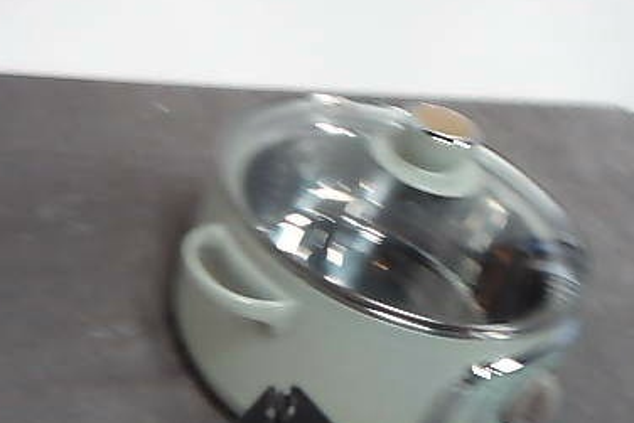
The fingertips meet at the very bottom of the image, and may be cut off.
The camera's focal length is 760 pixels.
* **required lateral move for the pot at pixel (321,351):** Right
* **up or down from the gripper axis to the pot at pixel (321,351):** Down
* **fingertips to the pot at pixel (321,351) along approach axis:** 0.235 metres
